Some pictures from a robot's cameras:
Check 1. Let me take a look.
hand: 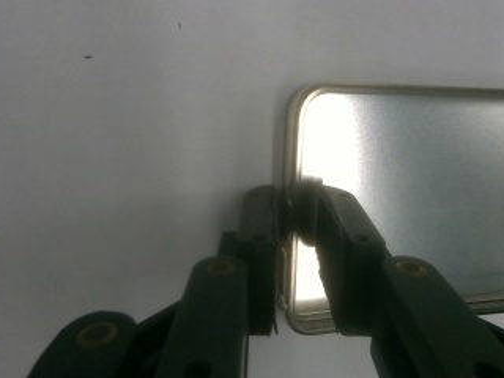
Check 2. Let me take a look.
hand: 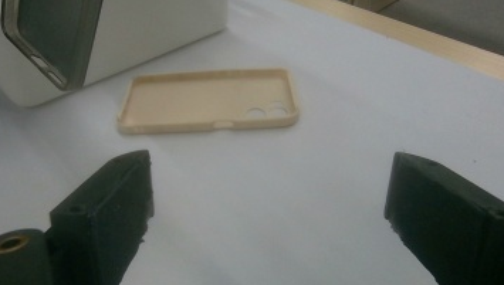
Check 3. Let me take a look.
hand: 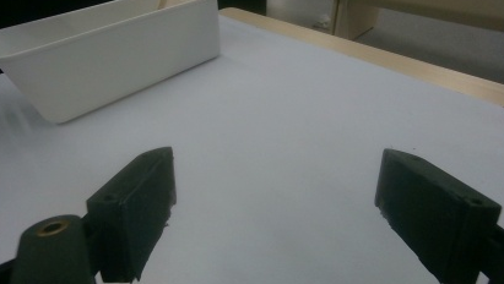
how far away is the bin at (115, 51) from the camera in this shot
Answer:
The estimated depth of the bin at (115, 51) from the camera is 32.1 cm.
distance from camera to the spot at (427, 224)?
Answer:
The camera is separated from the spot at (427, 224) by 7.3 cm.
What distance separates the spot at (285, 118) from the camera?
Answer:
The range from the camera to the spot at (285, 118) is 31.0 cm.
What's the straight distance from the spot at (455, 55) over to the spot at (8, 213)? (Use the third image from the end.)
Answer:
The distance from the spot at (455, 55) to the spot at (8, 213) is 13.9 cm.
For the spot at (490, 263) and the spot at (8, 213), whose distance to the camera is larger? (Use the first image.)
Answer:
Of the pair the spot at (490, 263) and the spot at (8, 213), the one farther out is the spot at (490, 263).
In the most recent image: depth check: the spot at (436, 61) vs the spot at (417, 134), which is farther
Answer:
Depth comparison of the spot at (436, 61) and the spot at (417, 134): the farther is the spot at (436, 61).
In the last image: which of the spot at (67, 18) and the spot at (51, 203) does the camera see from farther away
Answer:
Measured from the camera, the farther of the spot at (67, 18) and the spot at (51, 203) is the spot at (67, 18).
